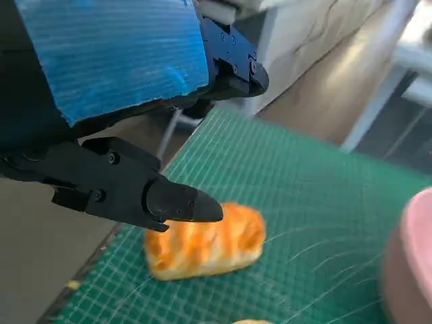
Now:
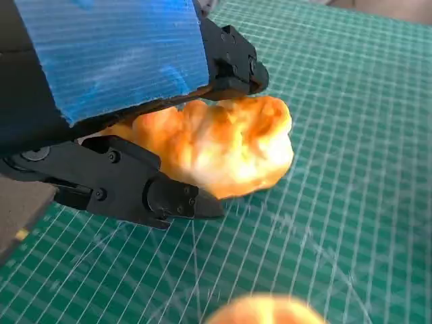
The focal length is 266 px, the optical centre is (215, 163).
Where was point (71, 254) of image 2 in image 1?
[114, 299]
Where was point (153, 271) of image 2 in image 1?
[173, 310]
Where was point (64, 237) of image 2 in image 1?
[108, 286]
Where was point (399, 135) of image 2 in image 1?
[325, 220]
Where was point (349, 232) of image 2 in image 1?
[297, 284]
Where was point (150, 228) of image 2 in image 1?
[170, 281]
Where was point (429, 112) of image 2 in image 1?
[342, 206]
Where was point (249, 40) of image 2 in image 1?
[229, 147]
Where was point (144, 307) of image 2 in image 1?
out of view
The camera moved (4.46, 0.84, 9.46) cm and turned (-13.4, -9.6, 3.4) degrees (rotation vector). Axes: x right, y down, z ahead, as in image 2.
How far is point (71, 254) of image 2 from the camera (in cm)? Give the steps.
Match in image 1: (114, 299)
Lens distortion: small
Corrected for the turn = (114, 299) rotated by (13.4, 9.6, -3.4) degrees = (174, 227)
Disparity in x = 174 - 71 = 103 px
Pixels from centre = 174 - 215 = -41 px
Depth = (focal length × move right - pixels from centre × move ahead) / disparity = (266 × 4.46 - (-41) × 9.46) / 103 = (1186.36 - (-387.86)) / 103 = 1574.22 / 103 = 15.3 cm
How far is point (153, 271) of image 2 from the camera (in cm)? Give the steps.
Match in image 1: (173, 310)
Lens distortion: small
Corrected for the turn = (173, 310) rotated by (13.4, 9.6, -3.4) degrees = (226, 237)
Disparity in x = 226 - 153 = 73 px
Pixels from centre = 226 - 215 = 11 px
Depth = (focal length × move right - pixels from centre × move ahead) / disparity = (266 × 4.46 - 11 × 9.46) / 73 = (1186.36 - 104.06) / 73 = 1082.3 / 73 = 14.8 cm
